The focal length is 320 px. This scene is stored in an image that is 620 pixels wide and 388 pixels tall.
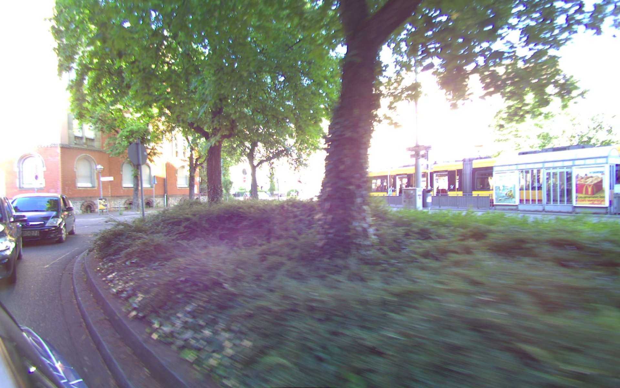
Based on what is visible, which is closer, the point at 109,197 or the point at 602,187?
the point at 602,187

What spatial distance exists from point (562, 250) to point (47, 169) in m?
30.7

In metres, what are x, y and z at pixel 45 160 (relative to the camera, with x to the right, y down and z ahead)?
(-19.70, -2.38, 24.46)

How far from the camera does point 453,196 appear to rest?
932 inches

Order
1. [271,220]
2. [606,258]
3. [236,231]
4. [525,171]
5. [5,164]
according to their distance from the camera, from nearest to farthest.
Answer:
1. [606,258]
2. [271,220]
3. [236,231]
4. [525,171]
5. [5,164]

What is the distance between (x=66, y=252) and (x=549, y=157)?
20834 millimetres

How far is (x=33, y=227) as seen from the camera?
374 inches

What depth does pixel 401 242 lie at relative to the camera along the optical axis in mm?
5532

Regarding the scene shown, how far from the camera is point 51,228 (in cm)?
984

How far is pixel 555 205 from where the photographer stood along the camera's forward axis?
16.2 meters

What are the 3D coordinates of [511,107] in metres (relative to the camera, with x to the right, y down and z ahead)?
(4.52, -1.82, 7.07)

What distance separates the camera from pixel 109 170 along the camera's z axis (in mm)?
29129

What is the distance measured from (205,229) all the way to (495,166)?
712 inches

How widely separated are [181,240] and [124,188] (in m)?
28.7

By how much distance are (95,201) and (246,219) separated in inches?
1008

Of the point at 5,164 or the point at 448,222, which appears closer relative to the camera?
the point at 448,222

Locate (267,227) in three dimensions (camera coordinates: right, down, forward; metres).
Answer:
(-0.70, 0.64, 6.07)

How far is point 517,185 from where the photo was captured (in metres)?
17.7

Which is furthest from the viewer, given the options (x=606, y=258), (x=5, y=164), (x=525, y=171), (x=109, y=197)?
(x=109, y=197)

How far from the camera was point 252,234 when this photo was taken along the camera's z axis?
6.37 m

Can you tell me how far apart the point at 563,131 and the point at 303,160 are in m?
27.2

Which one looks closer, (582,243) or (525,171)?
(582,243)

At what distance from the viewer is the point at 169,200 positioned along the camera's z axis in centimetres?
3497
